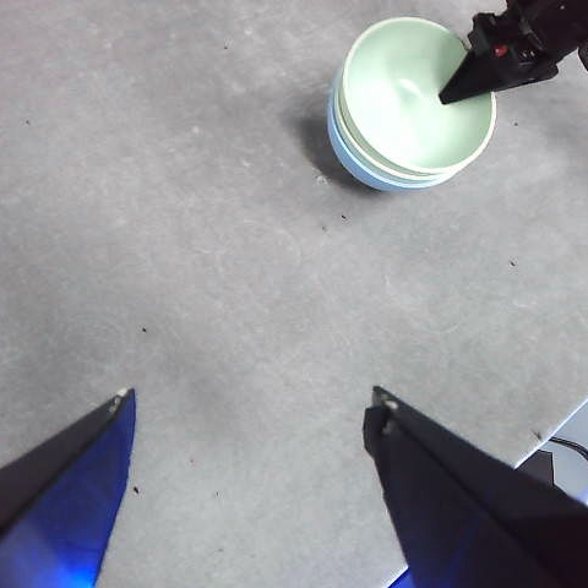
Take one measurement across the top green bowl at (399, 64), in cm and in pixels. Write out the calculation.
Actual size ≈ 13.8 cm
Edge pixels: (348, 54), (490, 136)
Apparent size = √((490 - 348)² + (136 - 54)²) = 164 px
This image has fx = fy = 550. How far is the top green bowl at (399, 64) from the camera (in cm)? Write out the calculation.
Depth = focal length · actual size / apparent size = 550 · 13.8 / 164 = 46.3 cm
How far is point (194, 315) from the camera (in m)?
0.458
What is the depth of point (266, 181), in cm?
53.3
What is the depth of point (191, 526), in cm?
38.8
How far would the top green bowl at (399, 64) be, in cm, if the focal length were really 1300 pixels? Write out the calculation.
Depth = focal length · actual size / apparent size = 1300 · 13.8 / 164 = 109.4 cm
